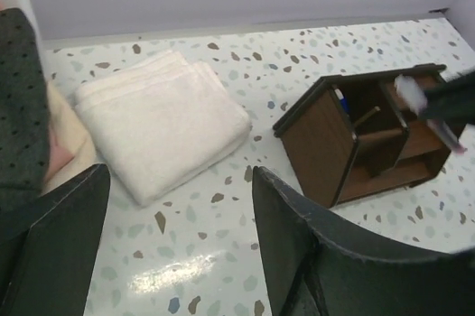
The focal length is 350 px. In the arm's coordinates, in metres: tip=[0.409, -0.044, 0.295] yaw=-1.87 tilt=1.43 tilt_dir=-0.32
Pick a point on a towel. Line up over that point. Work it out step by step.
Towel: at (160, 127)
Going straight down, the gripper lands at: (138, 280)
Error right in the image ≈ 0.010 m
Error up in the image ≈ 0.175 m
Image right, in the arm's axes = (cos(yaw), sin(yaw)) = (cos(-1.87), sin(-1.87)) = (-0.295, -0.956)
Image up, in the arm's axes = (-sin(yaw), cos(yaw)) = (0.956, -0.295)
Move = error right × image right + error up × image up = 0.010 × (-0.295, -0.956) + 0.175 × (0.956, -0.295) = (0.164, -0.061) m
Goal = tip + move = (0.409, -0.044) + (0.164, -0.061) = (0.573, -0.105) m
Length of the move = √(0.164² + (-0.061)²) = 0.175 m
Already lined up (within 0.02 m)? 0.175 ≥ 0.02, so no
